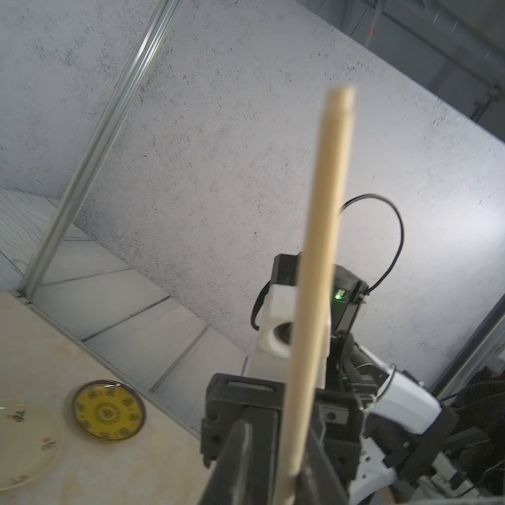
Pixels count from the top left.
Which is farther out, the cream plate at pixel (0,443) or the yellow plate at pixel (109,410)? The yellow plate, by depth.
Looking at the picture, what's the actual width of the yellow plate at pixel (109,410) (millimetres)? The yellow plate at pixel (109,410): about 147 mm.
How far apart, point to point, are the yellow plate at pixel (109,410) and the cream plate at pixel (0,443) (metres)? About 0.179 m.
